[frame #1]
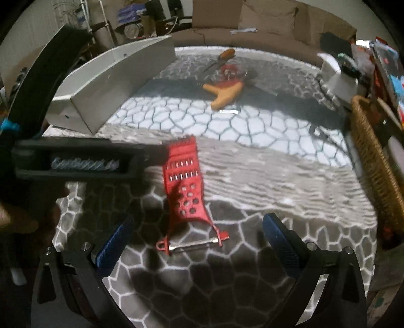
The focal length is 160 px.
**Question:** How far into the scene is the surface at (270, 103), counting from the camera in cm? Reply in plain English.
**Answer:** 26.0 centimeters.

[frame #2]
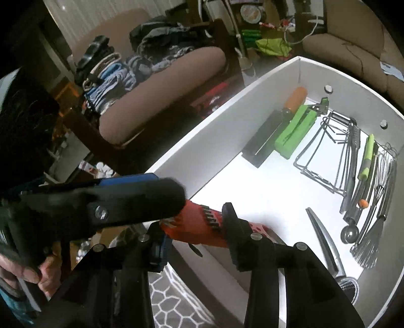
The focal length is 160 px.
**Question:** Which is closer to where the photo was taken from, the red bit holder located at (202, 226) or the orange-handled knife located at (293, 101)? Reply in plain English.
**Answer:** The red bit holder is nearer the lens.

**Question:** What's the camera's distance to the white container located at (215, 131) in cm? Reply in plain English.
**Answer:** Looks like 18.6 centimeters.

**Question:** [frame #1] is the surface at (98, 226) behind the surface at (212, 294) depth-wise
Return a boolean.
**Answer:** True

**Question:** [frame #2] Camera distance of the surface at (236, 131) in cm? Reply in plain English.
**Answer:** Approximately 21.6 centimeters.

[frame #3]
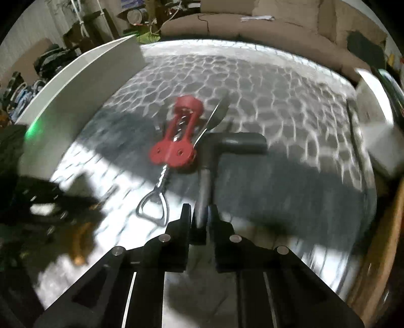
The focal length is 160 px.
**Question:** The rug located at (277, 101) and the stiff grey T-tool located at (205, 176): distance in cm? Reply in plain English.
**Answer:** 17.5 centimeters or so.

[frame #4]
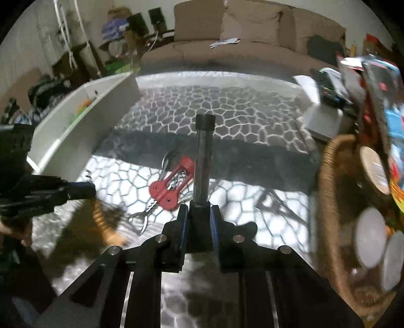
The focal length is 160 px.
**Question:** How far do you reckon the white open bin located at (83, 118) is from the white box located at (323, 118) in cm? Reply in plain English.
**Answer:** Looks like 53.6 centimeters.

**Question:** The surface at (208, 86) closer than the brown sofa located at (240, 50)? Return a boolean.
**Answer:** True

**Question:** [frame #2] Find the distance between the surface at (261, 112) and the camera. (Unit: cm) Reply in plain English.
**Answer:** 23.1 centimeters, roughly.

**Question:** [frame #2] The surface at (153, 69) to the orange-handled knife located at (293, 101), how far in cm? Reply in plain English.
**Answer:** About 63.6 centimeters apart.

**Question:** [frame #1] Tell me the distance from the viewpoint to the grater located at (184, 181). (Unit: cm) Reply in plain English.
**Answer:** That's 18.3 centimeters.

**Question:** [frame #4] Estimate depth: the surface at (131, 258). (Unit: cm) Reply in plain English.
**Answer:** The depth is 6.4 centimeters.

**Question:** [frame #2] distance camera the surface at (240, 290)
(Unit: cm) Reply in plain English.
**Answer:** About 13.5 centimeters.

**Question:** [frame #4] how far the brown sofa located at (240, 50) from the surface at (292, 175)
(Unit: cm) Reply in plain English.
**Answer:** About 97.8 centimeters.

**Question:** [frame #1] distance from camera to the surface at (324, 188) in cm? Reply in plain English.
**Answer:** About 15.5 centimeters.

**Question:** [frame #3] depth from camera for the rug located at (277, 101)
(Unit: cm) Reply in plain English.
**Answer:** That's 20.9 centimeters.

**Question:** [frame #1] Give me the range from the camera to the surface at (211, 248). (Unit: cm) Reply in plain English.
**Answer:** Close to 14.0 centimeters.

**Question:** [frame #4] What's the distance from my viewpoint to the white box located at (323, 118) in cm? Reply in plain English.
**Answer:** It's 23.6 centimeters away.

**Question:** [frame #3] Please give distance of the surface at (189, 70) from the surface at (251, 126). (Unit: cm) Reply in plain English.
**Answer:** Best guess: 20.0 centimeters.

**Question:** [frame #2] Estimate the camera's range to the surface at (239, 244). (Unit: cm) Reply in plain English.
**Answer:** About 7.6 centimeters.

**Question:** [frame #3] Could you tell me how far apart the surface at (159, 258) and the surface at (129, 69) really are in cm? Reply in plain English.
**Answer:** 40.1 centimeters or so.

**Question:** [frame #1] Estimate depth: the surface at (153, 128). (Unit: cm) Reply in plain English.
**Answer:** 24.8 centimeters.

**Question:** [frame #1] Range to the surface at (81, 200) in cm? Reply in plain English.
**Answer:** Close to 18.3 centimeters.

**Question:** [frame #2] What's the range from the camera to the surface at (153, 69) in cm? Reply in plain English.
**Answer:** Its depth is about 61.2 centimeters.

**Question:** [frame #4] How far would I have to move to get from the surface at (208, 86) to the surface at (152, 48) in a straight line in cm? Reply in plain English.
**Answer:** Approximately 113.2 centimeters.

